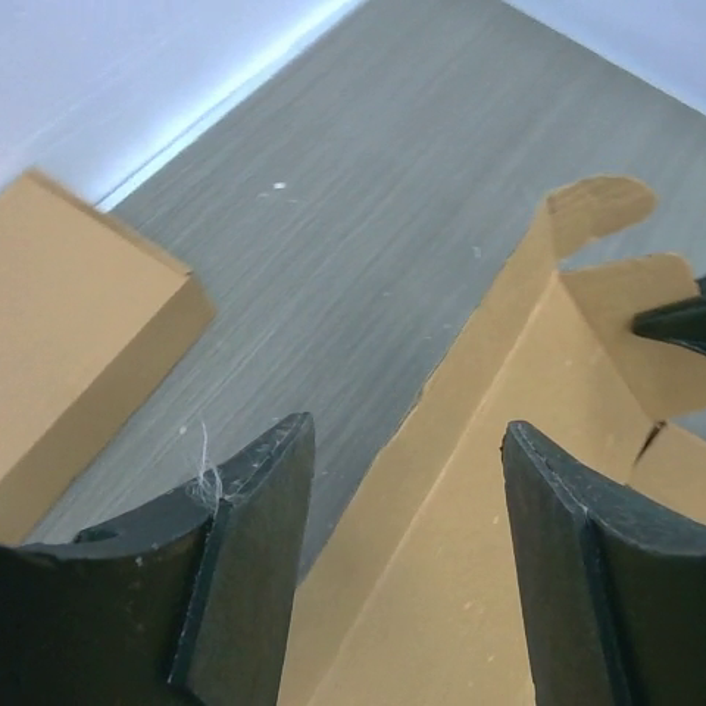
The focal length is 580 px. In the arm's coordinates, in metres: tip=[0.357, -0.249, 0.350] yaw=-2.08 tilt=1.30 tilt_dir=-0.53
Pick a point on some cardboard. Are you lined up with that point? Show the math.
Cardboard: pixel (68, 315)
Where the gripper would land if it went straight down: (390, 484)
Gap right in the image ~ -0.246 m
Gap up in the image ~ 0.162 m
Image right, in the arm's axes = (cos(yaw), sin(yaw)) = (cos(-2.08), sin(-2.08)) = (-0.487, -0.873)
Image up, in the arm's axes = (-sin(yaw), cos(yaw)) = (0.873, -0.487)
Move = gap right * image right + gap up * image up = -0.246 * (-0.487, -0.873) + 0.162 * (0.873, -0.487) = (0.261, 0.136) m
Goal = tip + move = (0.357, -0.249) + (0.261, 0.136) = (0.618, -0.113) m
Distance to move = sqrt(0.261**2 + 0.136**2) = 0.294 m
Lined up (within 0.02 m)? 0.294 >= 0.02, so no
